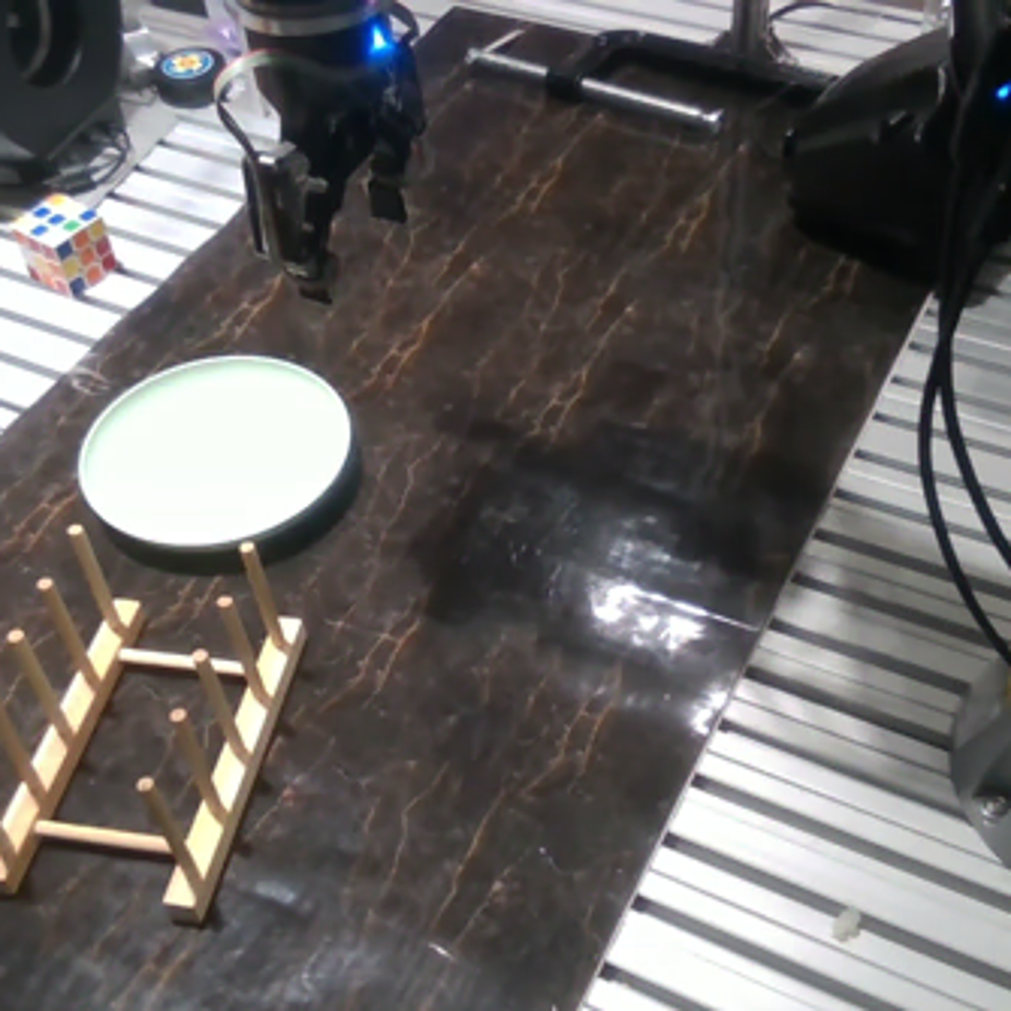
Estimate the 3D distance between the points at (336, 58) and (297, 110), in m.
0.037
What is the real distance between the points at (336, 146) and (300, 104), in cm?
3.6
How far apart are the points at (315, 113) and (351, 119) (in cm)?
4.2
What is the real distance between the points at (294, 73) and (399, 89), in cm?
11.1
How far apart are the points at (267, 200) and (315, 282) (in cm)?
6.6
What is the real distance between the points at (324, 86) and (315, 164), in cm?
4.8
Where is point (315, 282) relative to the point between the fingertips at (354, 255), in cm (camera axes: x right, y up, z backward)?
-1.6, -2.4, 4.4
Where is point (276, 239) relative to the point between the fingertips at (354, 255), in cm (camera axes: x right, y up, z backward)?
-3.2, -0.8, 8.0
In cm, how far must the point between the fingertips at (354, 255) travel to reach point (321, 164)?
9.0
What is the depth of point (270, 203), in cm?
72.8
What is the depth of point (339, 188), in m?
0.757
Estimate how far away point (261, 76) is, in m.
0.720
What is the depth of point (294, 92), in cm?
71.1
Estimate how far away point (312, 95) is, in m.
0.711
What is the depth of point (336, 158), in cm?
74.7
